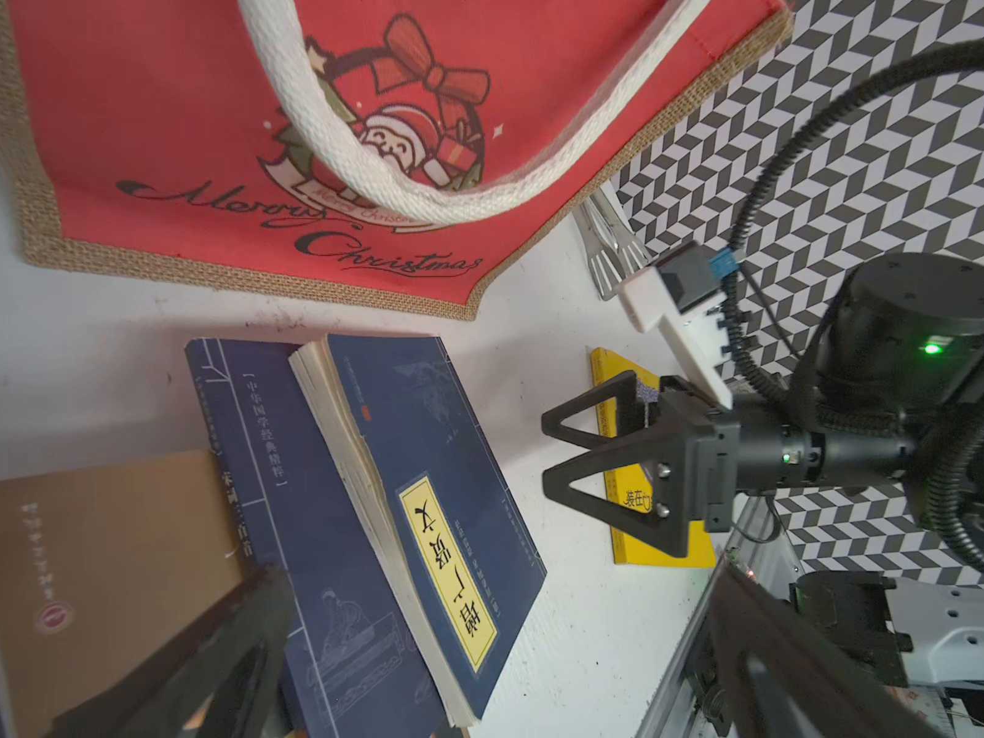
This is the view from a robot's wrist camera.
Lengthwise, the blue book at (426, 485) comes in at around 19.0 cm.
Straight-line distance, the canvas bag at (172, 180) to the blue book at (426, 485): 18.5 cm.
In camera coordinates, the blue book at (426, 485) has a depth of 23.7 cm.
